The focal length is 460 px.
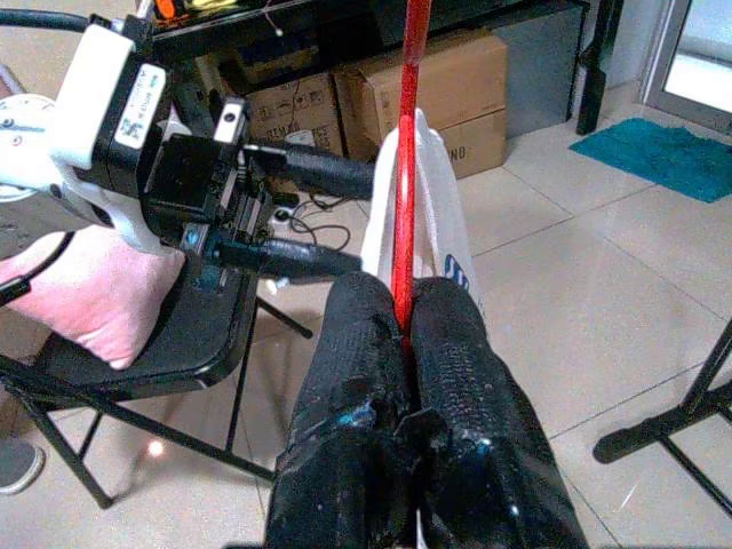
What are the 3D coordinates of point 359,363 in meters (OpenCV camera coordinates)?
(-0.001, 0.013, 0.065)

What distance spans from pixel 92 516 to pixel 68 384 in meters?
0.436

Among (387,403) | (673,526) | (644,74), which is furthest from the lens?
(644,74)

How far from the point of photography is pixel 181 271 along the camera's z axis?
91.6 centimetres

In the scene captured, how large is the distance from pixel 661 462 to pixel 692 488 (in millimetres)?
55

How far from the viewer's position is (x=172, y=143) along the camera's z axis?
20.0 centimetres

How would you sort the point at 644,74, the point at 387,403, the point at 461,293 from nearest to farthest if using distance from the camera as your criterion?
the point at 387,403 < the point at 461,293 < the point at 644,74

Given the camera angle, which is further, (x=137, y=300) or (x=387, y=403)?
(x=137, y=300)

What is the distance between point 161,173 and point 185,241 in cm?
3.1

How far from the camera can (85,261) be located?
727mm

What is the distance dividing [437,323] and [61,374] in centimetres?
91.4

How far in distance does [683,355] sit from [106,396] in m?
1.124

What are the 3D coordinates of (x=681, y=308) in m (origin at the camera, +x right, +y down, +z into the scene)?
(0.717, 0.092, 1.046)

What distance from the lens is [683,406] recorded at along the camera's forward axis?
2.854ft

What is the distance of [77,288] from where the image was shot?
2.361 feet

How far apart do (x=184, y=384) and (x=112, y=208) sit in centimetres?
64.0

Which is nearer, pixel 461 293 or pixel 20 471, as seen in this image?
pixel 461 293

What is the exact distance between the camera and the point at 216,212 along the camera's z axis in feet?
0.663

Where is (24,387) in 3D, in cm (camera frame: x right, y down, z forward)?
(-54.7, 19.2, 74.7)

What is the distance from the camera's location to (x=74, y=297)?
721 mm

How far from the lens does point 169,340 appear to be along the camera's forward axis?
0.810 m

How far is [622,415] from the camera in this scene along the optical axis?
2.993 feet

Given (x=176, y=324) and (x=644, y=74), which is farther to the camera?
(x=644, y=74)
